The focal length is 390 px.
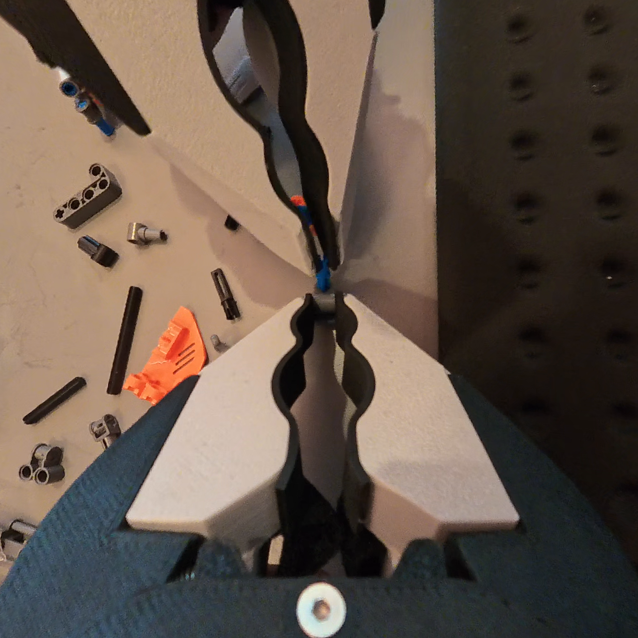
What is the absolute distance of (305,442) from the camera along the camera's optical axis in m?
0.147

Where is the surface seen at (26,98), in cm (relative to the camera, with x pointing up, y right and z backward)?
(11.2, -14.9, -21.0)

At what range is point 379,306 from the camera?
152 millimetres

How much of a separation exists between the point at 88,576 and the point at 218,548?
0.018 meters

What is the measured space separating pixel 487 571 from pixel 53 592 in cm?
6.2

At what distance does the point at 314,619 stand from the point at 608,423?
0.104m

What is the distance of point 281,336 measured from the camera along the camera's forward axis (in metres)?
0.108

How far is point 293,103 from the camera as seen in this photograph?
0.102m

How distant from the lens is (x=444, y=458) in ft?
0.236

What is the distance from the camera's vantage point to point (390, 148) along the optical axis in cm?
16.3

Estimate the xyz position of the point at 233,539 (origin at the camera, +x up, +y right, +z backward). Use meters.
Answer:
(-0.038, -0.014, -0.065)

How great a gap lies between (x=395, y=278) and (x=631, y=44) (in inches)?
4.13

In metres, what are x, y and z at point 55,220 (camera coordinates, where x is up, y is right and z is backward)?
(0.046, -0.125, -0.192)

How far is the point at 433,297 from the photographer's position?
0.485 ft

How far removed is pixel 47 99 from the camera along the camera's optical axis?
207mm

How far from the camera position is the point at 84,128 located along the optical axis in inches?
7.81
